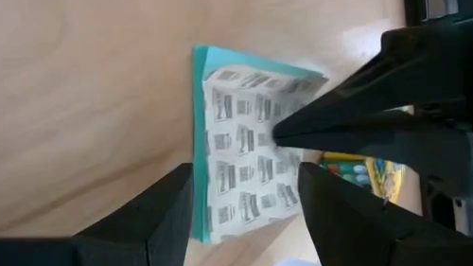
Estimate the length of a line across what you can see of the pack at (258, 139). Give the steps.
Actual span ≈ 8.4 cm
Endpoints: (258, 227), (259, 58)
Span in pixels = √((259 − 258)² + (227 − 58)²) = 169 px
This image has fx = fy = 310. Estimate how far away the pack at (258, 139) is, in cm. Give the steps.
Depth = focal length × actual span / span in pixels = 310 × 8.4 / 169 = 15.4 cm
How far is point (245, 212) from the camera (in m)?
0.14
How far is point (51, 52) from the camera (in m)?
0.09
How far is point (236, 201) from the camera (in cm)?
14.1
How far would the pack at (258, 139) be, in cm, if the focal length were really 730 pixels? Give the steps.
Depth = focal length × actual span / span in pixels = 730 × 8.4 / 169 = 36.3 cm
